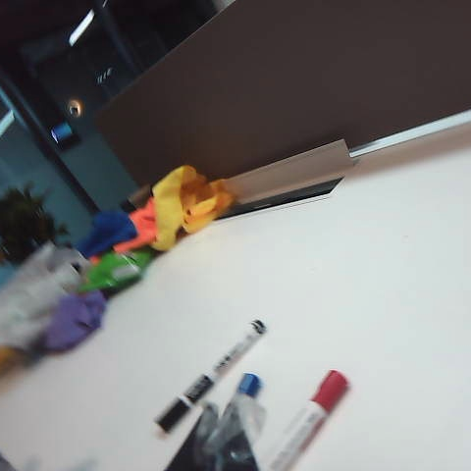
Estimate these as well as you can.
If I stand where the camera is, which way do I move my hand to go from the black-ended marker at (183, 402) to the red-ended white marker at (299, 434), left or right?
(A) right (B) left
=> (A) right
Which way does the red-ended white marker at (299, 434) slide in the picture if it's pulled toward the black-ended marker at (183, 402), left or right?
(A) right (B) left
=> (B) left
